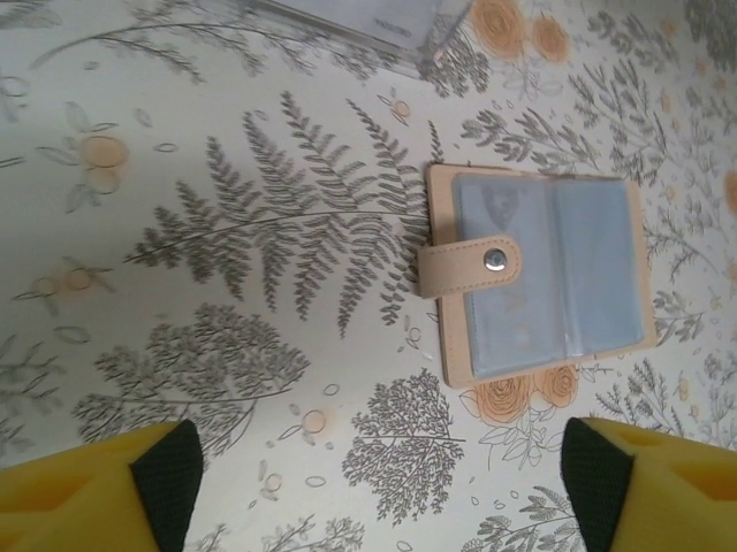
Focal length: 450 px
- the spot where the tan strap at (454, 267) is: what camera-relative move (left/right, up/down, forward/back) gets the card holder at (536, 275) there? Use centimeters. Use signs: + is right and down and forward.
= -4.9, -0.3, -4.1
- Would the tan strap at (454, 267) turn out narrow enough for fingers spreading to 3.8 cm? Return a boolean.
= true
